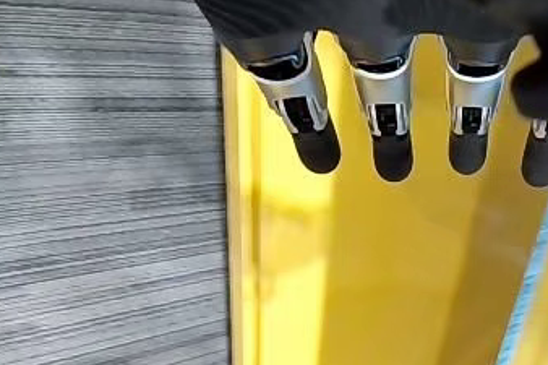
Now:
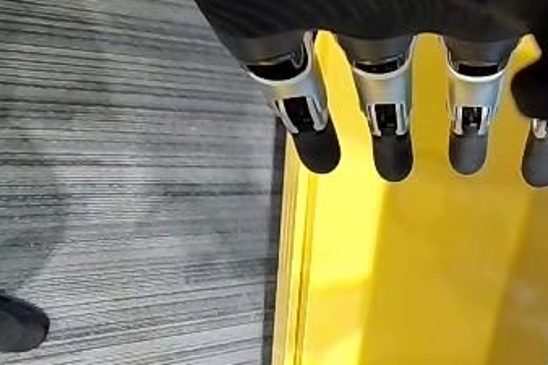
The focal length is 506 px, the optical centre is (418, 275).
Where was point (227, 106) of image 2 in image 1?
[157, 4]
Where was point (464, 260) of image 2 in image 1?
[431, 178]
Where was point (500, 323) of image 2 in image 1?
[471, 246]
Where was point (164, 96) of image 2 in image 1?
out of view
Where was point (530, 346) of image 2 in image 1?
[504, 269]
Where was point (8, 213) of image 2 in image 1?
out of view
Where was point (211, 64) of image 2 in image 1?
out of view
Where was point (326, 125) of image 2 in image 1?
on the gripper
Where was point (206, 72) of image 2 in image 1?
out of view
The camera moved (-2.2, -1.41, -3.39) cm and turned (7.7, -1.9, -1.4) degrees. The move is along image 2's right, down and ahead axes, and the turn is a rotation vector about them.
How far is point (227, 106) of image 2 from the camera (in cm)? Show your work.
Match in image 1: (157, 4)
Lens distortion: small
Without the rotation = (157, 4) rotated by (-7.7, 1.9, 1.4) degrees = (198, 84)
Disparity in x = 198 - 227 = -29 px
Pixels from centre = 198 - 418 = -220 px
Depth = (focal length * move right - pixels from centre * move ahead) / disparity = (506 * (-2.2) - (-220) * (-3.39)) / (-29) = (-1113.2 - 745.8) / (-29) = -1859 / (-29) = 64.1 cm
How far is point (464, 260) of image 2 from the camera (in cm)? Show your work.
Match in image 1: (431, 178)
Lens distortion: small
Without the rotation = (431, 178) rotated by (-7.7, 1.9, 1.4) degrees = (449, 248)
Disparity in x = 449 - 464 = -15 px
Pixels from centre = 449 - 418 = 31 px
Depth = (focal length * move right - pixels from centre * move ahead) / disparity = (506 * (-2.2) - 31 * (-3.39)) / (-15) = (-1113.2 - (-105.09)) / (-15) = -1008.11 / (-15) = 67.2 cm
